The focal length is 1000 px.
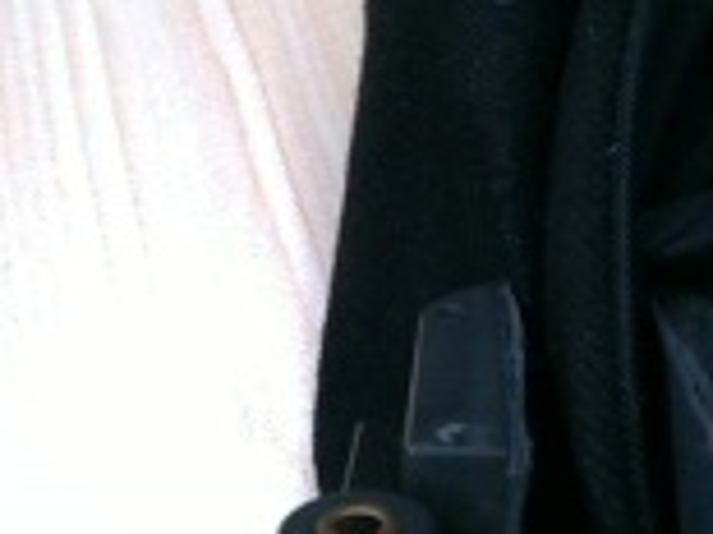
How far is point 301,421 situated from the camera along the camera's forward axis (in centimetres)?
14.0

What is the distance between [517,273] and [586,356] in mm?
12

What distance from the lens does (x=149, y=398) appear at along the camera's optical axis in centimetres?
14.6

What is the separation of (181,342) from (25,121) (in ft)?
0.17

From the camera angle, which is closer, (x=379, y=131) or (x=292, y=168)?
(x=379, y=131)

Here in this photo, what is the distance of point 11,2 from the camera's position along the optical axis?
7.32 inches

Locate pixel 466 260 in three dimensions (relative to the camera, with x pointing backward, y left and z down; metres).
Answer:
(-0.095, -0.011, -0.001)

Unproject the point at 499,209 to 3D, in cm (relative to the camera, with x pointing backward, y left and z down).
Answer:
(-9.1, -1.3, -0.5)

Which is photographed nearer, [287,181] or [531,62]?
[531,62]

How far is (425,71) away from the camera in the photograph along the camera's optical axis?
97 mm

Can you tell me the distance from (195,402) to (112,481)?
0.59 inches

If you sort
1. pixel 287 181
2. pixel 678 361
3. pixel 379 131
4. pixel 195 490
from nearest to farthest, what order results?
pixel 678 361
pixel 379 131
pixel 195 490
pixel 287 181

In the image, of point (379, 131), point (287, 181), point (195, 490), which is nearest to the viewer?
point (379, 131)

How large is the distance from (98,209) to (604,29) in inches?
3.82

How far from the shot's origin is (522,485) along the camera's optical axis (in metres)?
0.07

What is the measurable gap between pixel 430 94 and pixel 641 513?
44 mm

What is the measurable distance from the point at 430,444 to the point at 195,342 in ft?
0.27

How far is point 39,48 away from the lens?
0.18 m

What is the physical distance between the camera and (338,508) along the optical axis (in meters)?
0.07

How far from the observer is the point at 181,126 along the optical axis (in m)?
0.17

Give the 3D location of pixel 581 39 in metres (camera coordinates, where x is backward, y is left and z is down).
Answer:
(-0.090, -0.021, -0.021)

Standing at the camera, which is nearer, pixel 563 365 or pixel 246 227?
pixel 563 365

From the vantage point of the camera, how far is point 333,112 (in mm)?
163
